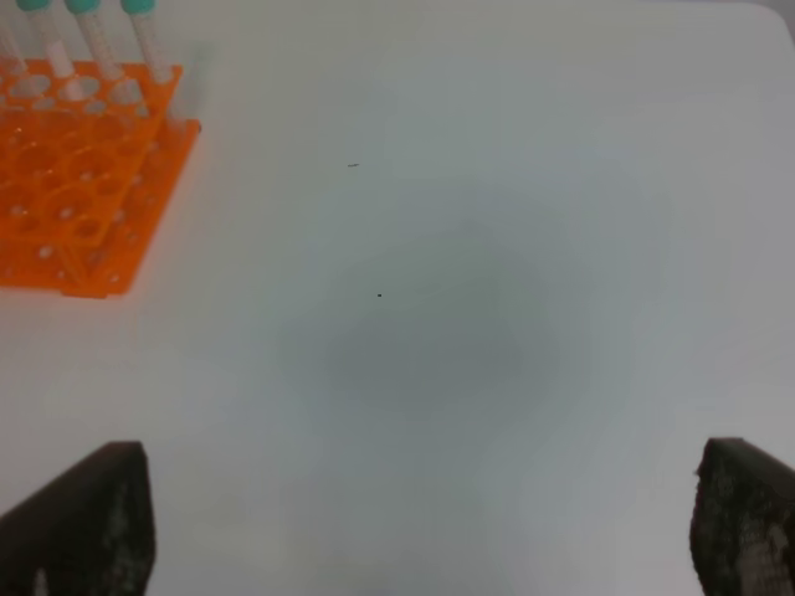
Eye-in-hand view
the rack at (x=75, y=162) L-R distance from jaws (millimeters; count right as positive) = -182
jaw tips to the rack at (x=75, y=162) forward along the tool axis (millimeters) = 350
